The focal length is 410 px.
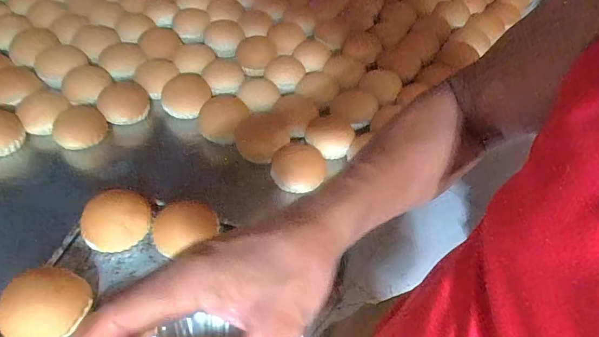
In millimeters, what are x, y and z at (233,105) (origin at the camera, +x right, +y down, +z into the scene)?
(-120, -115, 754)

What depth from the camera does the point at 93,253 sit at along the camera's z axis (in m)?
0.597

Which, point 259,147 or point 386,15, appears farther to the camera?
point 386,15

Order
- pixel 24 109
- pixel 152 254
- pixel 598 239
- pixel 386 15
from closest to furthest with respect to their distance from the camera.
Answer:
pixel 598 239 → pixel 152 254 → pixel 24 109 → pixel 386 15

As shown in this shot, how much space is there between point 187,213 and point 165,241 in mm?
50

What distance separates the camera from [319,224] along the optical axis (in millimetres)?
240

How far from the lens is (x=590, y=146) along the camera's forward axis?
193mm

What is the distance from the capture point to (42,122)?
743 millimetres

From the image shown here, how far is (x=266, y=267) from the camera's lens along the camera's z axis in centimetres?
21.8

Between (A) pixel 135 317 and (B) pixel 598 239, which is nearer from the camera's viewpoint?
(B) pixel 598 239

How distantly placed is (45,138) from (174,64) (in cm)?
28.0

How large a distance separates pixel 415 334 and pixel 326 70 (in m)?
0.671

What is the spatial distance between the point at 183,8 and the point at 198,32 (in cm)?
9.6

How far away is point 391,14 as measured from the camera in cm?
97.3

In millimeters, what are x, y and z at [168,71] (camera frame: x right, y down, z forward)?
(-265, -197, 834)

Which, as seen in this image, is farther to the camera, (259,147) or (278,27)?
(278,27)

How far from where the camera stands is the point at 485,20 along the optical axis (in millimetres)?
946

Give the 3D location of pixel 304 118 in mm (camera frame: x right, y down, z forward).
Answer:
(9, -96, 791)

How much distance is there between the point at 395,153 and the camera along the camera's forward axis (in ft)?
1.004

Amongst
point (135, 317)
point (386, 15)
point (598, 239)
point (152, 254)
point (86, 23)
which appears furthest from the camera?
point (386, 15)

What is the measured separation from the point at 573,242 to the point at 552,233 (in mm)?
11

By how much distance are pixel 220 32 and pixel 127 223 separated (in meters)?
0.558

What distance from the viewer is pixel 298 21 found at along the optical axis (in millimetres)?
1021
